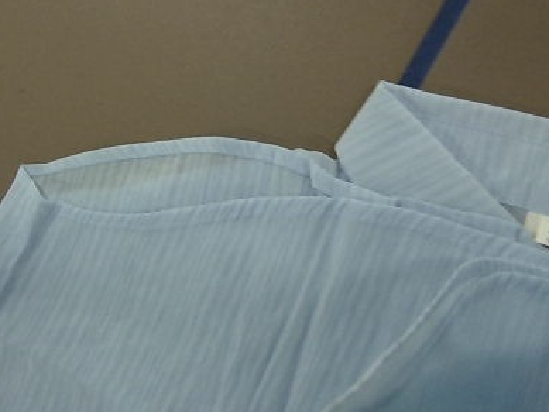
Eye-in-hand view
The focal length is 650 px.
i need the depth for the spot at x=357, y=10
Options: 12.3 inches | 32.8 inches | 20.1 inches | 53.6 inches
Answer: 12.3 inches
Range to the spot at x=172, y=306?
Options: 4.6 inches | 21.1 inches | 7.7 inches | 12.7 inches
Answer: 12.7 inches
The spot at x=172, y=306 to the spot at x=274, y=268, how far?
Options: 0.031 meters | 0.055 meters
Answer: 0.055 meters
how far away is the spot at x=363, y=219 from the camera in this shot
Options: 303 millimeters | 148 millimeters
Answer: 303 millimeters
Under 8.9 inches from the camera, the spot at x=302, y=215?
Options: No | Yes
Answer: No
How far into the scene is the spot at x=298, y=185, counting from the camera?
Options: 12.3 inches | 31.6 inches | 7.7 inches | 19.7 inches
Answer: 12.3 inches
